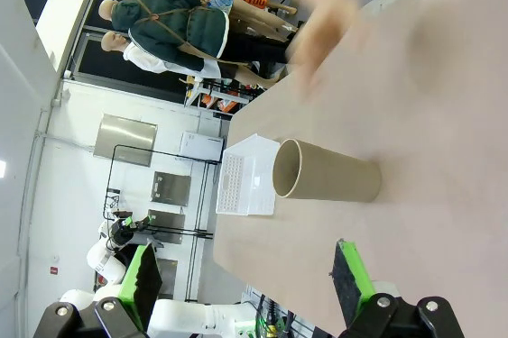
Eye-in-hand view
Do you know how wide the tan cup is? 2.8 inches
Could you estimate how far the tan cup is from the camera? 17.0 inches
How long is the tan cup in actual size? 6.7 inches
